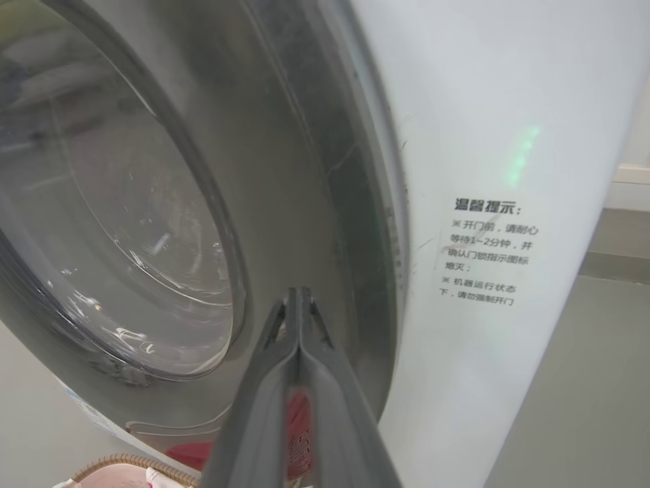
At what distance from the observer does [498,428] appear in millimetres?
153

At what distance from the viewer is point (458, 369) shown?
0.468ft

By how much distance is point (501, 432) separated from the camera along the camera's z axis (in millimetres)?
154

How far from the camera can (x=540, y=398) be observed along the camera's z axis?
54.3 cm

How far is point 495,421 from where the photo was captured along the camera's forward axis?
0.499 ft
